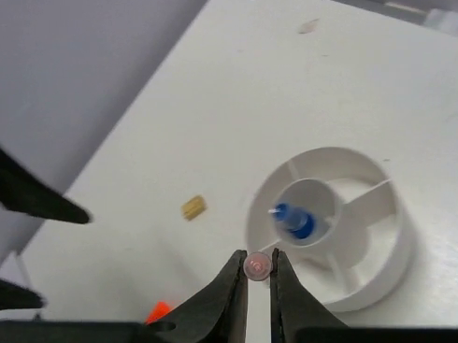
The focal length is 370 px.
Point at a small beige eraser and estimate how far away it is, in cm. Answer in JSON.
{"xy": [194, 207], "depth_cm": 52.1}
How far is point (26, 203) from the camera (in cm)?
27.9
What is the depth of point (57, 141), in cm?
69.8
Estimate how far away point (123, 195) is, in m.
0.629
